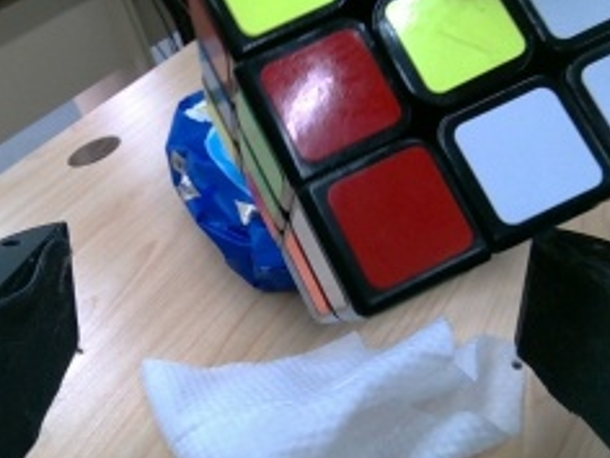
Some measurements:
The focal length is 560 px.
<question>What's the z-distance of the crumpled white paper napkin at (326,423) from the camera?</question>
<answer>6.8 inches</answer>
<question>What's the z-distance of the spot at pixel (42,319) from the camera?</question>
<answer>3.2 inches</answer>
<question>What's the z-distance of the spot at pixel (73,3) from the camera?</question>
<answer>65.7 inches</answer>
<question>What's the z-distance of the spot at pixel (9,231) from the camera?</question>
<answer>15.5 inches</answer>
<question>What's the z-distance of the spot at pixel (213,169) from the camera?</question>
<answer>11.6 inches</answer>
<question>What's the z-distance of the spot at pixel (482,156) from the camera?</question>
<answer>3.3 inches</answer>
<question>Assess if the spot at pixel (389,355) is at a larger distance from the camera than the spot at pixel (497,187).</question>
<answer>yep</answer>
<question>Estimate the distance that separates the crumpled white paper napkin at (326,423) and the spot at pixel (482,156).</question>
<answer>4.5 inches</answer>
